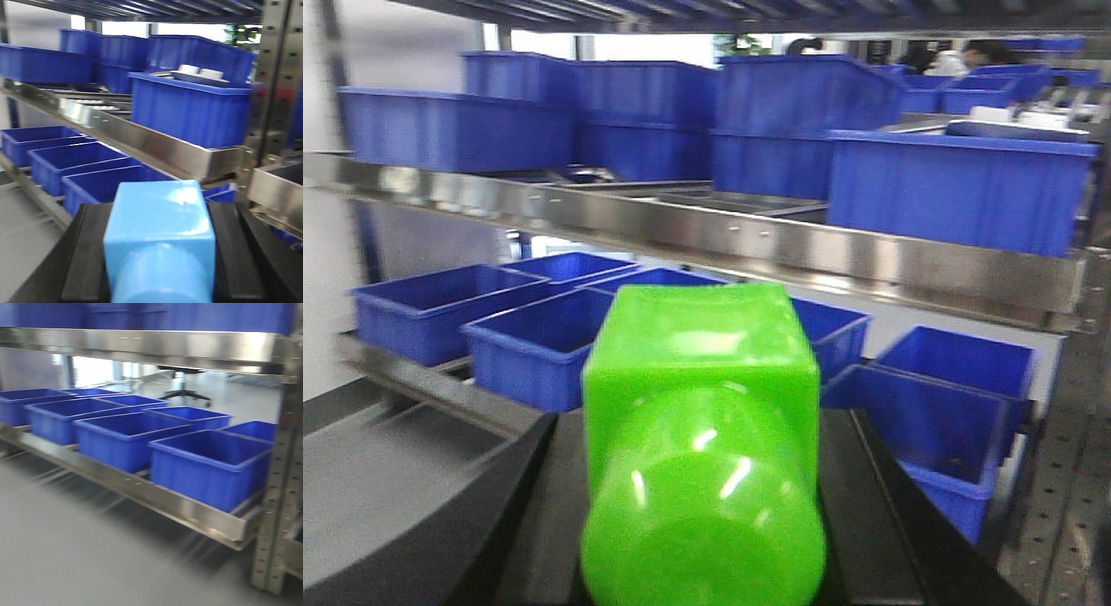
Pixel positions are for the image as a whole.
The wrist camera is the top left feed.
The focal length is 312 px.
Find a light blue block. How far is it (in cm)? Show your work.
Pixel: (160, 221)
Edge pixels: (104, 241), (215, 241)
Size in the image = 215 - 104 = 111 px
Physical size ~ 3.1 cm
Distance from the camera = focal length * physical size / size in the image = 312 * 3.1 / 111 = 8.7 cm
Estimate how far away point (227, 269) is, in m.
0.084
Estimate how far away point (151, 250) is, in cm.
8.5
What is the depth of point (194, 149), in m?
0.787
